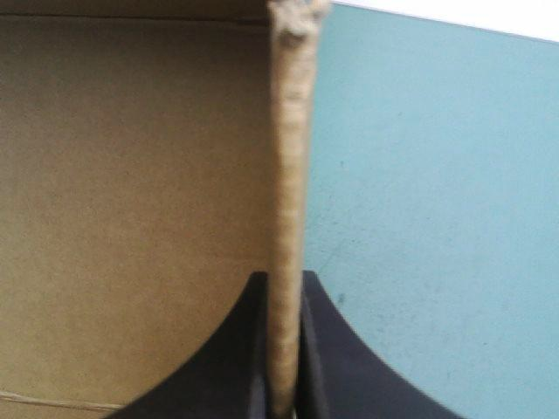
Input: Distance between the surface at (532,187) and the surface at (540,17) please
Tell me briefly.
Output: Roughly 22.1 cm in a straight line.
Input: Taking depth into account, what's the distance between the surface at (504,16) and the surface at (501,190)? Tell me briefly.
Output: About 22.7 cm.
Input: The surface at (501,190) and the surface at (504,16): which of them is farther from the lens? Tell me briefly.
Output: The surface at (504,16) is farther.
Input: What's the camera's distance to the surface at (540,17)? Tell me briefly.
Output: 51.9 cm.
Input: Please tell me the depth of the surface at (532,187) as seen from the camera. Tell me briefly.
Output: The camera is 44.7 cm from the surface at (532,187).
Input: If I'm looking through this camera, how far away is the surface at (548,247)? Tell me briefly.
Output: 42.3 cm, roughly.
